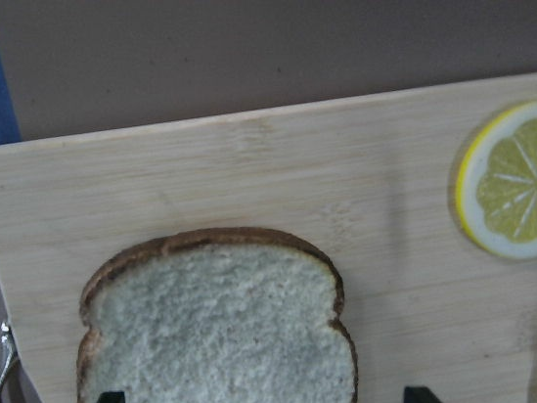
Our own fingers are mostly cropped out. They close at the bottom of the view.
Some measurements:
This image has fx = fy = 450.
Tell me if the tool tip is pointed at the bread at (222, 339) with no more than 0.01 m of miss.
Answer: no
